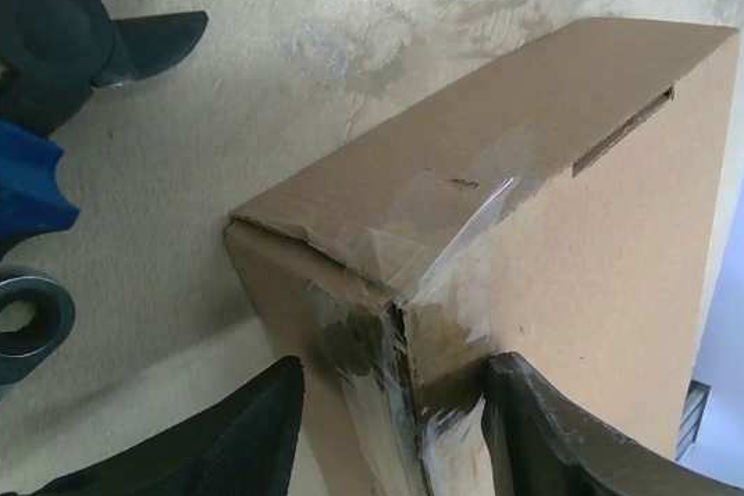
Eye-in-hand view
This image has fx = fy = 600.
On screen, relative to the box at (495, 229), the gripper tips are lower.
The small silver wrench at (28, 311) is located 8 cm from the end effector's fingertips.
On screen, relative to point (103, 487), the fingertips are higher.
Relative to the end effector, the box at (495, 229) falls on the right.
